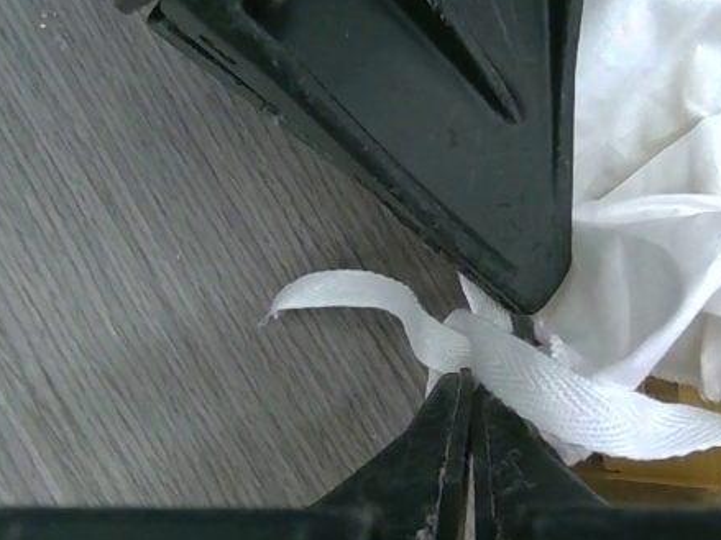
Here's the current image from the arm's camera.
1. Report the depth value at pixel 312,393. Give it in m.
0.206 m
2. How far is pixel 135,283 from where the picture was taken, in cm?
20.4 cm
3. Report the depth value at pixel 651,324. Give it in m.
0.100 m
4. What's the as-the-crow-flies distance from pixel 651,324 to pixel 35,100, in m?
0.178 m
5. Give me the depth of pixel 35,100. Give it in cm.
21.1 cm
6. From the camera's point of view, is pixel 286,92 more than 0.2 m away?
no
